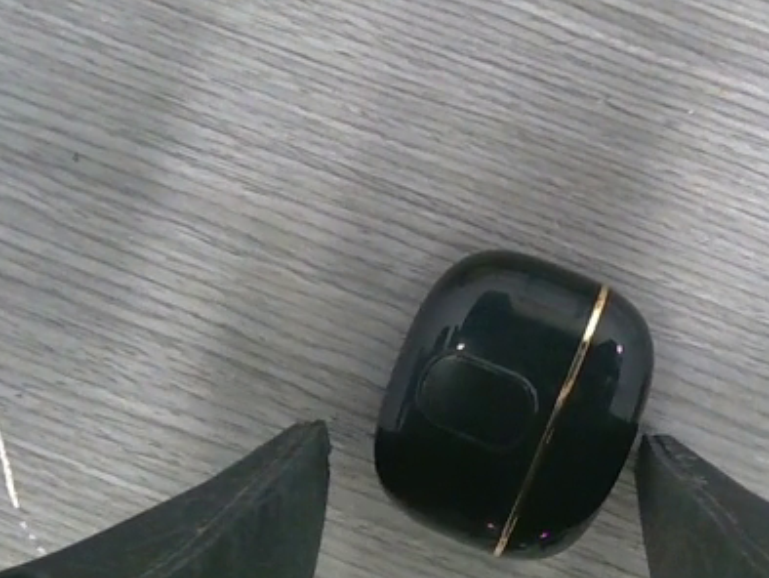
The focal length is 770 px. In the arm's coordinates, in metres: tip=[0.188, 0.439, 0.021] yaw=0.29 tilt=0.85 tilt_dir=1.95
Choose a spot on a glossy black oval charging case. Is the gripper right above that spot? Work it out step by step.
Glossy black oval charging case: pixel (520, 383)
Going straight down, the gripper lands at: (480, 456)
Error right in the image: about 0.009 m
Error up in the image: about 0.015 m
Image right, in the arm's axes = (cos(yaw), sin(yaw)) = (cos(0.29), sin(0.29)) = (0.958, 0.286)
Image up, in the arm's axes = (-sin(yaw), cos(yaw)) = (-0.286, 0.958)
Move = error right * image right + error up * image up = 0.009 * (0.958, 0.286) + 0.015 * (-0.286, 0.958) = (0.004, 0.017) m
Target = tip + move = (0.188, 0.439) + (0.004, 0.017) = (0.192, 0.456) m
Length of the move = sqrt(0.004^2 + 0.017^2) = 0.017 m
Lined up (within 0.02 m)? 0.017 < 0.02, so yes
